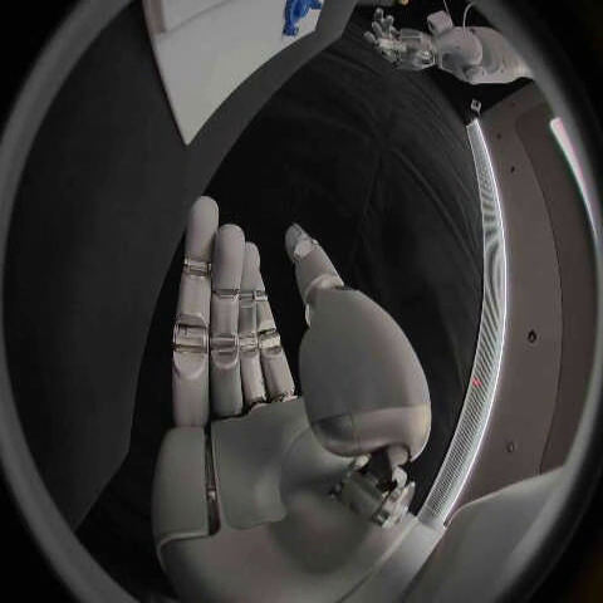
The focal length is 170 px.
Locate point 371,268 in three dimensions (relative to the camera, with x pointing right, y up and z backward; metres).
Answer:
(0.303, 0.108, -0.648)

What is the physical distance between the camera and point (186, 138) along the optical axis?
130 millimetres

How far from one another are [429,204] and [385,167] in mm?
366

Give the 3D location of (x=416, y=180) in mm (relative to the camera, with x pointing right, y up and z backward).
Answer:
(737, 599, -789)

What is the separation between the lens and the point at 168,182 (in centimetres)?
14.6

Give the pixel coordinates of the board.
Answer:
(215, 52)

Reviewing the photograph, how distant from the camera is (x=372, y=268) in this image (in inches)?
25.58

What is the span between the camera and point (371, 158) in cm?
69.8

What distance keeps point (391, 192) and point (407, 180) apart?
0.204 m

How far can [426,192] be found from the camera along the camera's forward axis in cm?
80.4

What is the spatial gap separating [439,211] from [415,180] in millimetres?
244

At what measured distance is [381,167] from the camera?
28.36 inches

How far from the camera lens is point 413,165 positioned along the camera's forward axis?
79.7 centimetres

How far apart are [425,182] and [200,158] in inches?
49.01

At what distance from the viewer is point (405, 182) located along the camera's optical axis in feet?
2.497
